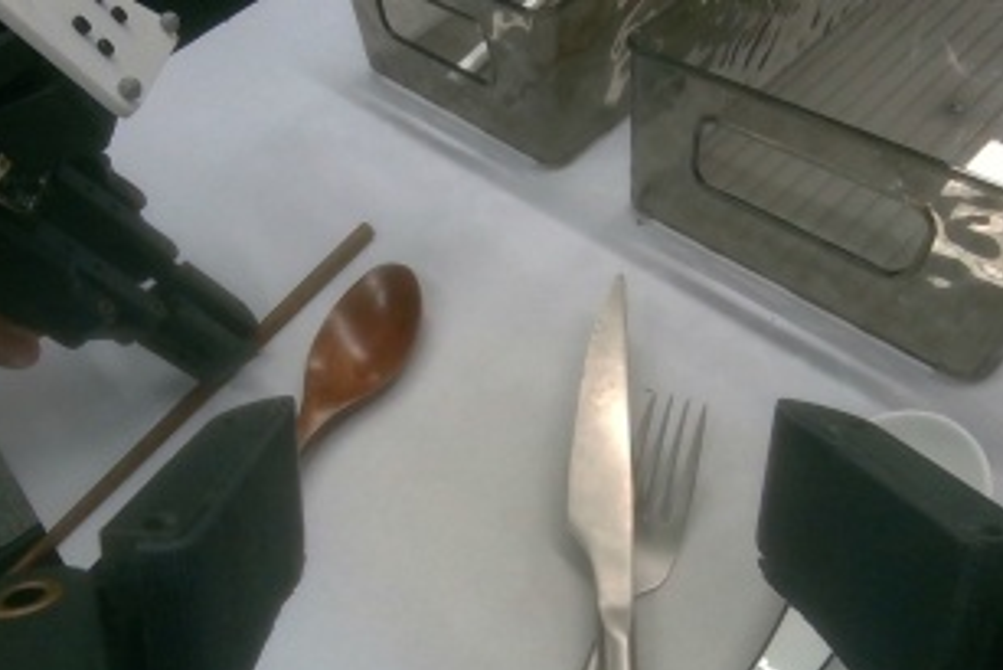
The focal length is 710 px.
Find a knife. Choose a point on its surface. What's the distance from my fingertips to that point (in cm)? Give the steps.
Where the fingertips would meet: pixel (523, 434), depth: about 11.2 cm
Knife: pixel (599, 465), depth: about 22.8 cm
Ahead = object depth - fingertip depth = 22.8 - 11.2 = 11.6 cm
Right of the fingertips: about 3.4 cm
Down from the fingertips: about 1.7 cm
Straight-line distance = sqrt(ahead^2 + right^2 + down^2) = sqrt(11.6^2 + 3.4^2 + 1.7^2) = 12.2 cm
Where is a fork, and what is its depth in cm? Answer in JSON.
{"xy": [668, 459], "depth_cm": 24.3}
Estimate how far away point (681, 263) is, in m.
0.289
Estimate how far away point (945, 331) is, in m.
0.227
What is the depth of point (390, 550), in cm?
24.3
